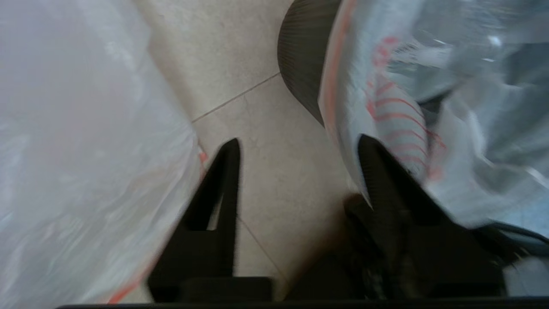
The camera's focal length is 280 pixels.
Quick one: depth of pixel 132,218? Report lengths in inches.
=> Approximately 13.1 in.
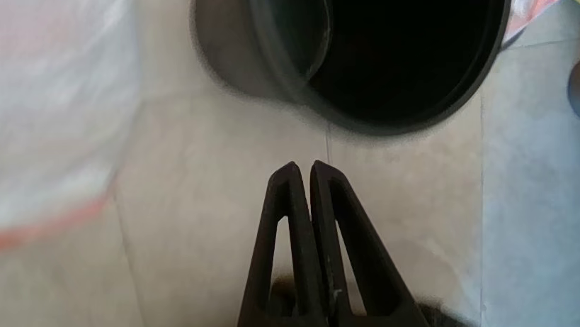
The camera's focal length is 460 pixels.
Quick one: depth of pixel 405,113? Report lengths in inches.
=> Approximately 16.4 in.
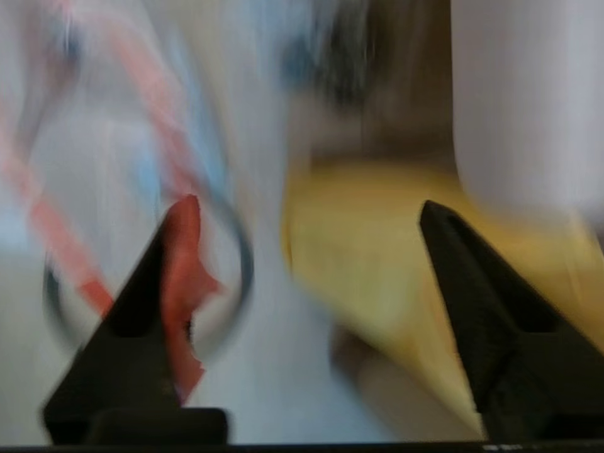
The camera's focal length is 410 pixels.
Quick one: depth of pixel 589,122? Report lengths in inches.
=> Approximately 8.8 in.
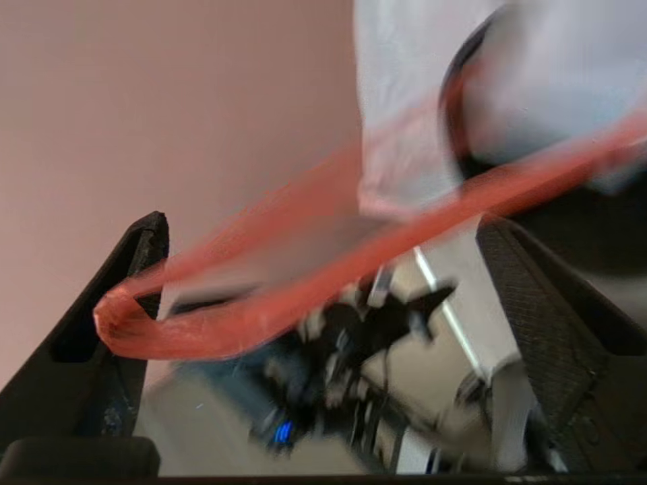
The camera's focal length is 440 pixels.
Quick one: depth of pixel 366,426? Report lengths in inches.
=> Approximately 29.3 in.
